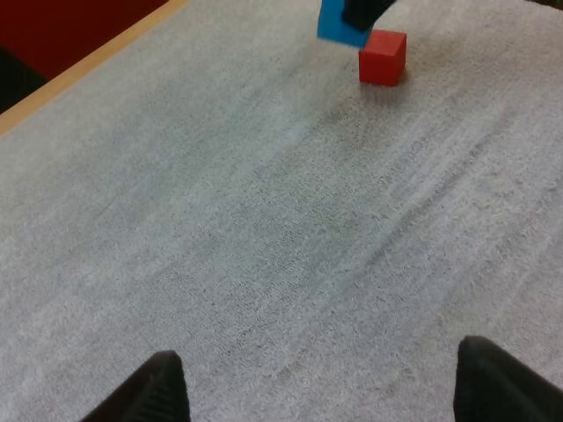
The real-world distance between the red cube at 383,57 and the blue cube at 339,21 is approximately 15.1cm.
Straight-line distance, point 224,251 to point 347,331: 13.0cm.
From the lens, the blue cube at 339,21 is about 40.9cm away.
